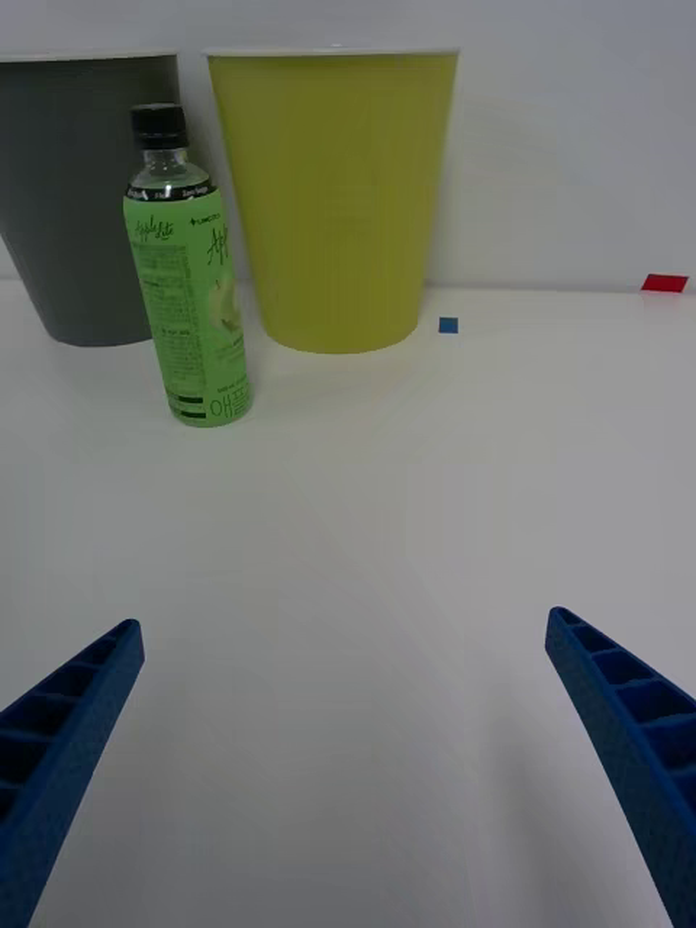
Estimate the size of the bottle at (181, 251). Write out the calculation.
Real span ≈ 20.5 cm
Opposite edges: (152, 105), (216, 425)
Apparent span = √((216 − 152)² + (425 − 105)²) = 326 px
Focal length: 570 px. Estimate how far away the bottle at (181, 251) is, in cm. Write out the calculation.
Depth = focal length × real span / apparent span = 570 × 20.5 / 326 = 35.8 cm
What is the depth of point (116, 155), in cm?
44.8
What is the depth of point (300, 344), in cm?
52.9
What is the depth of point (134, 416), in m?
0.442
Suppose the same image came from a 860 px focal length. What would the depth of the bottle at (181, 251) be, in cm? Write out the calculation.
Depth = focal length × real span / apparent span = 860 × 20.5 / 326 = 54.1 cm
